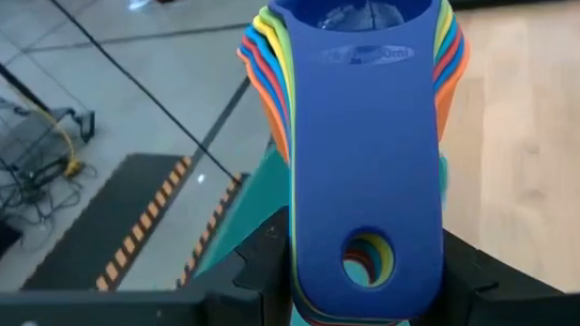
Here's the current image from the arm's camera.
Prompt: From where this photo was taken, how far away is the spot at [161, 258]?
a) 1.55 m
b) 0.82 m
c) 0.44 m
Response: a

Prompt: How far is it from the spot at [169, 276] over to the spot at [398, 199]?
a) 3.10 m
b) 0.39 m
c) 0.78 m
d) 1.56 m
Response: d

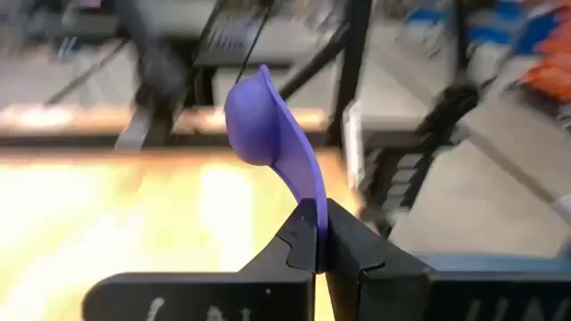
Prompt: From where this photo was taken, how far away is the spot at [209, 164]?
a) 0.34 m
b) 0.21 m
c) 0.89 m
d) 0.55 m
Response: d

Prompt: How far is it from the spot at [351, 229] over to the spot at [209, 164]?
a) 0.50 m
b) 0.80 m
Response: a

